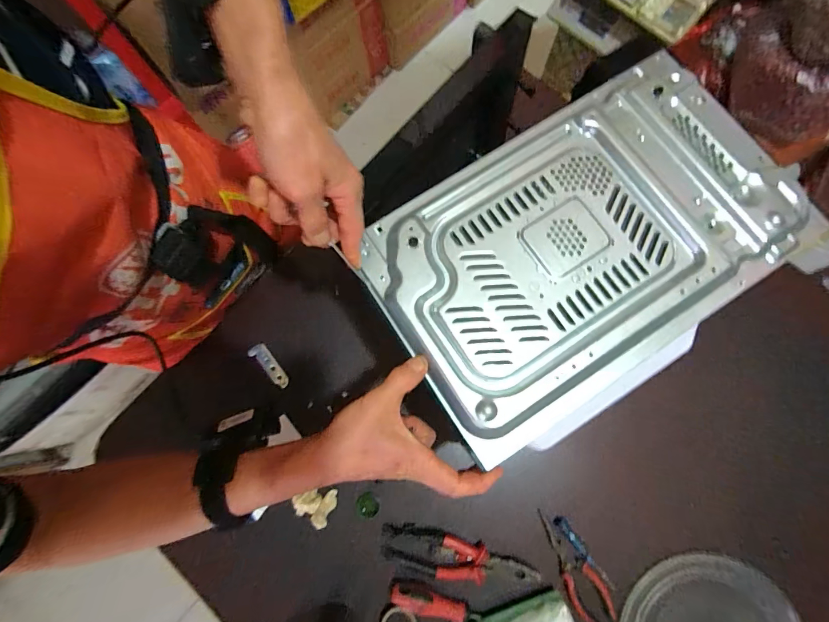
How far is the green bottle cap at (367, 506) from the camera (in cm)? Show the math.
Edges: (367, 491), (367, 518)
True span parallel to the image plane ≈ 3.7 cm
Span in pixels = 518 - 491 = 27 px
Focal length ≈ 390 px
Distance = focal length · true span / span in pixels = 390 · 3.7 / 27 = 53.4 cm
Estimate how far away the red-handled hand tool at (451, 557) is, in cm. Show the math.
Edges: (382, 541), (543, 579)
True span parallel to the image plane ≈ 22.5 cm
Span in pixels = √((543 - 382)² + (579 - 541)²) = 165 px
Distance = focal length · true span / span in pixels = 390 · 22.5 / 165 = 53.2 cm
